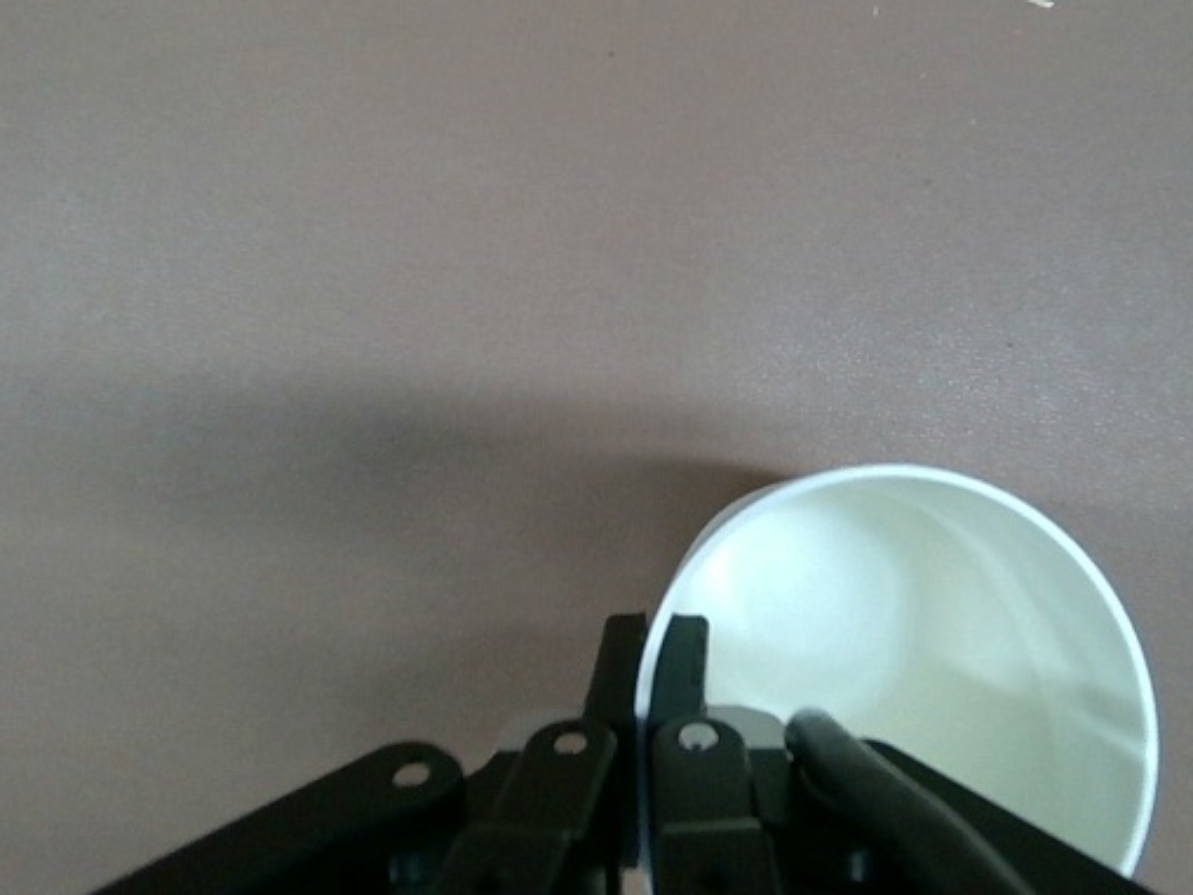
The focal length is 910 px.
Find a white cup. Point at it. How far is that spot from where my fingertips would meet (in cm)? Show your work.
Where the fingertips would meet: pixel (636, 666), depth ≈ 16.4 cm
White cup: pixel (902, 600), depth ≈ 19.5 cm
Forward = object depth − fingertip depth = 19.5 − 16.4 = 3.1 cm
Right of the fingertips ≈ 5.5 cm
Down from the fingertips ≈ -0.3 cm
Distance = √(forward² + right² + down²) = √(3.1² + 5.5² + (-0.3)²) = 6.3 cm
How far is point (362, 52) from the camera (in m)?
0.223
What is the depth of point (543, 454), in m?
0.212
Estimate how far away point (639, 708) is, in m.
0.129
